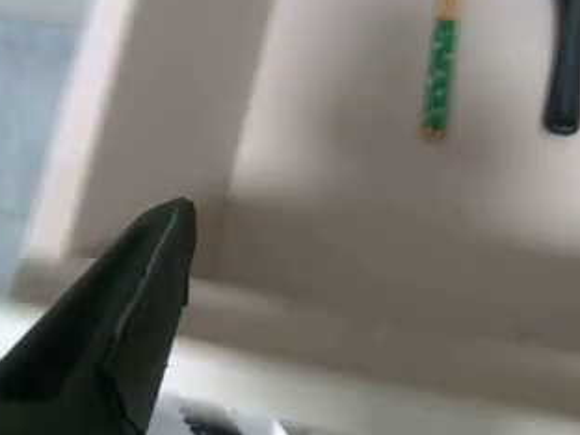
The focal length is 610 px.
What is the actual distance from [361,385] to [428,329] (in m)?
0.154

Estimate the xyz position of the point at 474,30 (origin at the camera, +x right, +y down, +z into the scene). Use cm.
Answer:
(11.7, -11.9, 37.5)

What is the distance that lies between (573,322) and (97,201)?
253 mm

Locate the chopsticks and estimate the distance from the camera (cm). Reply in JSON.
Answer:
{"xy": [441, 30], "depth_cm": 37.8}

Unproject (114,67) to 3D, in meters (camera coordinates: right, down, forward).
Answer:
(-0.070, -0.061, 0.265)

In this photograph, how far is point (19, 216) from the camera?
36.07 inches

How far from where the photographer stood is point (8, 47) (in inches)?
37.68

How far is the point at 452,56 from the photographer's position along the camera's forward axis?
0.374 metres

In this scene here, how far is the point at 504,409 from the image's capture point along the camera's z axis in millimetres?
188

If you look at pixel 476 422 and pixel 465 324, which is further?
pixel 465 324

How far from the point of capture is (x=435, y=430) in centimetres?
19.6

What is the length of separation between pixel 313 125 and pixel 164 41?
12.4cm

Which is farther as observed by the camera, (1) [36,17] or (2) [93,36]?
(1) [36,17]

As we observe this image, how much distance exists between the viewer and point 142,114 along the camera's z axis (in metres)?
0.286

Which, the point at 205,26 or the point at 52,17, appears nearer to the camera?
the point at 205,26

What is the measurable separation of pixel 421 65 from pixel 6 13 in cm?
61.9

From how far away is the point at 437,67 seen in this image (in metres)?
0.374

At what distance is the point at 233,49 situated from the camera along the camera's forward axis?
36.4 cm
